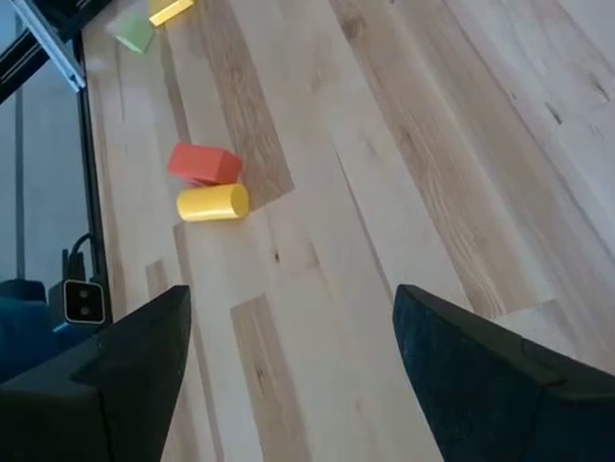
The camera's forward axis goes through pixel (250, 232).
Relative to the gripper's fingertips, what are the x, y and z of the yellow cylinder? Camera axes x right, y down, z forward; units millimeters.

-45, -45, 252

